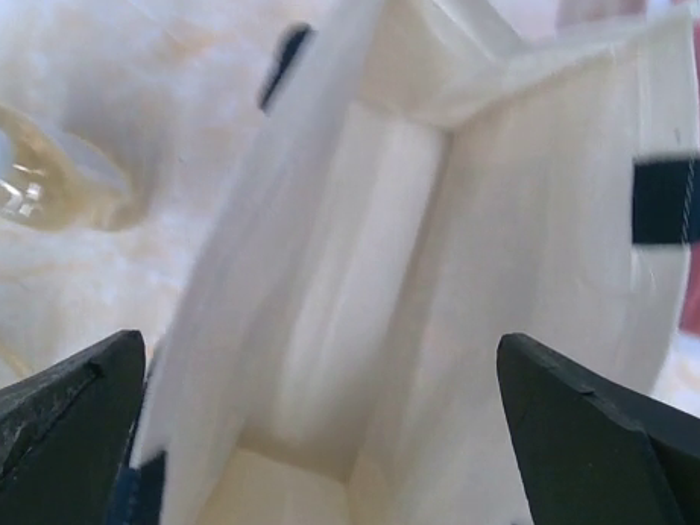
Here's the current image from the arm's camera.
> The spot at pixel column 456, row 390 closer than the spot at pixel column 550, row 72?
No
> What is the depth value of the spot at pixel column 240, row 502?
0.367 meters
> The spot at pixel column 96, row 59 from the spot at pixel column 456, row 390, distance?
0.369 meters
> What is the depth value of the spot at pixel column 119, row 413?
0.134 meters
